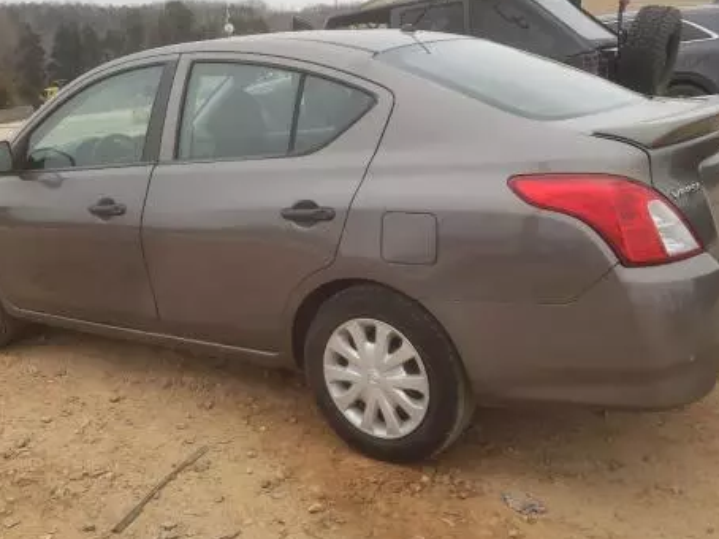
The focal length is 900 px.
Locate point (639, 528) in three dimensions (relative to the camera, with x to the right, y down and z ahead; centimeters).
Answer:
(89, 82, 292)

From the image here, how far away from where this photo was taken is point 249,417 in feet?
12.5

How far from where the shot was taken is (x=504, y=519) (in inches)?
118

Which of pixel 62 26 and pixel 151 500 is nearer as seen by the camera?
pixel 151 500

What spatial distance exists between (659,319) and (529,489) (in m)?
0.82

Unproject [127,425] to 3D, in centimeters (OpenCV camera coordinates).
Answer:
(-99, 66, 381)

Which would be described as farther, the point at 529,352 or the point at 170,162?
the point at 170,162

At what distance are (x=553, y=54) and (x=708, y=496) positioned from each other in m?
5.79

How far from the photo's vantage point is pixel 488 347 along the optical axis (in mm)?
2953

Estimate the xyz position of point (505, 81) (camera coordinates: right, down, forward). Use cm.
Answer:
(56, -72, 347)

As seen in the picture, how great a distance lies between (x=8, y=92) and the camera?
4378 cm

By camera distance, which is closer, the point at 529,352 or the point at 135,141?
the point at 529,352

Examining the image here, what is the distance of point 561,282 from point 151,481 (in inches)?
65.7

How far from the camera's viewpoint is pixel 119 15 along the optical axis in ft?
228

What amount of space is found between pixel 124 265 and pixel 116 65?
93 centimetres

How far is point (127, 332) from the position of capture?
4001 mm

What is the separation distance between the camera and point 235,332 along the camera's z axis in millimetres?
3598

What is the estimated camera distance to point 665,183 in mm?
2832

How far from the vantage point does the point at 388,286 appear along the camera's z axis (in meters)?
3.09

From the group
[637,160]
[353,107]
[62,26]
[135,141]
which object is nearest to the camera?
[637,160]

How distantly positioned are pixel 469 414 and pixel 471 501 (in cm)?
29

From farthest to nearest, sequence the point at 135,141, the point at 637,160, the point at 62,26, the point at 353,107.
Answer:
the point at 62,26
the point at 135,141
the point at 353,107
the point at 637,160

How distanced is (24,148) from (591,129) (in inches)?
107
